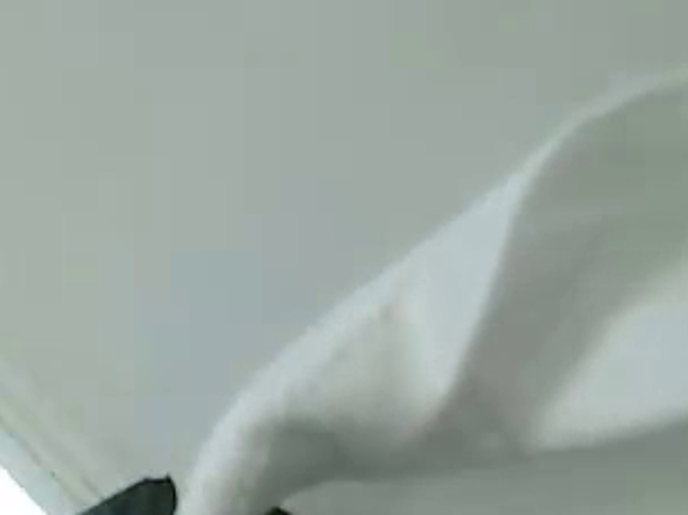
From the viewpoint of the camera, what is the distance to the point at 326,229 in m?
0.66

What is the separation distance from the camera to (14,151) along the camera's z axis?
27.69 inches

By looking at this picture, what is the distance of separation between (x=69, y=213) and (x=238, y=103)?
0.462 feet

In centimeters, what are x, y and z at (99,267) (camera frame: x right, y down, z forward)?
(-16.7, 0.7, 69.2)

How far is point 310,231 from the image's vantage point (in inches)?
25.88

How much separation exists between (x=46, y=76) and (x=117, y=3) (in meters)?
0.07

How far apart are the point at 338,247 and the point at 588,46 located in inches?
7.32

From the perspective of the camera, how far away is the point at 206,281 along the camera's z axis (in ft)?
2.21

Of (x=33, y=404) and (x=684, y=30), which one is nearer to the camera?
(x=684, y=30)

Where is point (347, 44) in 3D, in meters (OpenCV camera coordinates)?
(0.001, -0.131, 0.651)

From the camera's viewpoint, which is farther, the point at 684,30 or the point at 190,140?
the point at 190,140

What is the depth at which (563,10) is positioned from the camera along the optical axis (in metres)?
0.62

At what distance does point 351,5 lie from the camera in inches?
25.60

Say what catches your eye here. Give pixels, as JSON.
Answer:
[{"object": "white shirt", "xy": [654, 372]}]

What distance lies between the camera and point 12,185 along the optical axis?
2.311ft

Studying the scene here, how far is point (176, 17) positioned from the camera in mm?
675

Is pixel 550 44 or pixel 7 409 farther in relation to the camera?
pixel 7 409

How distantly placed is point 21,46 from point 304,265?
250mm
